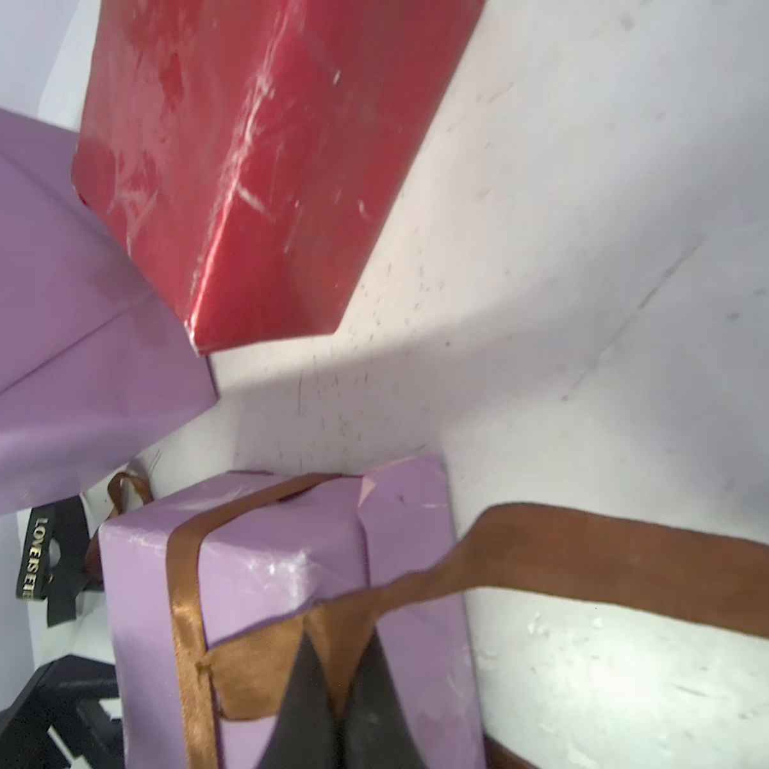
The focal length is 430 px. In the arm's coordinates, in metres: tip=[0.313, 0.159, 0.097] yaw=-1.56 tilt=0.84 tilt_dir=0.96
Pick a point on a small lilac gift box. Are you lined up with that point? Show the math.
Small lilac gift box: pixel (366, 530)
Spot straight below the gripper: (491, 522)
Error right in the picture ≈ -0.021 m
Error up in the picture ≈ 0.004 m
Picture right, in the arm's axes = (cos(yaw), sin(yaw)) = (cos(-1.56), sin(-1.56)) = (0.011, -1.000)
Picture up, in the arm's axes = (-sin(yaw), cos(yaw)) = (1.000, 0.011)
Move = error right × picture right + error up × picture up = -0.021 × (0.011, -1.000) + 0.004 × (1.000, 0.011) = (0.004, 0.021) m
Target = tip + move = (0.313, 0.159) + (0.004, 0.021) = (0.317, 0.180) m
Length of the move = √(0.004² + 0.021²) = 0.021 m
Lined up (within 0.02 m)? 0.021 ≥ 0.02, so no
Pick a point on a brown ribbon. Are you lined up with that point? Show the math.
Brown ribbon: pixel (721, 596)
Spot straight below the gripper: (491, 522)
Error right in the picture ≈ 0.062 m
Error up in the picture ≈ -0.006 m
Picture right, in the arm's axes = (cos(yaw), sin(yaw)) = (cos(-1.56), sin(-1.56)) = (0.011, -1.000)
Picture up, in the arm's axes = (-sin(yaw), cos(yaw)) = (1.000, 0.011)
Move = error right × picture right + error up × picture up = 0.062 × (0.011, -1.000) + (-0.006) × (1.000, 0.011) = (-0.005, -0.062) m
Target = tip + move = (0.313, 0.159) + (-0.005, -0.062) = (0.308, 0.097) m
Length of the move = √((-0.005)² + (-0.062)²) = 0.062 m
Lined up (within 0.02 m)? 0.062 ≥ 0.02, so no
